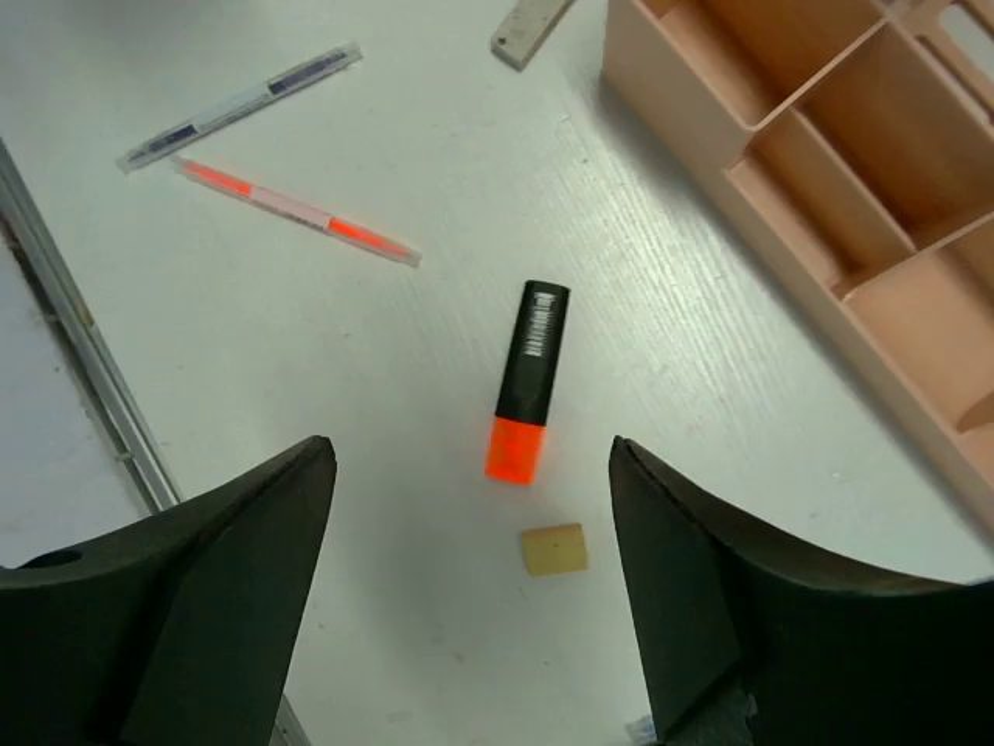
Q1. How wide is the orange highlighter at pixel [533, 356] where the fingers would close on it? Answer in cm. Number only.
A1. 2.6

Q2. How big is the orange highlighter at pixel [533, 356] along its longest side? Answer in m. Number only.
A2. 0.104

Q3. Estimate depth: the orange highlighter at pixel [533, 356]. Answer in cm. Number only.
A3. 31.3

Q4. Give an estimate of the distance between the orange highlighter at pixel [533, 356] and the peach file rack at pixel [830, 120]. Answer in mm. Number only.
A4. 178

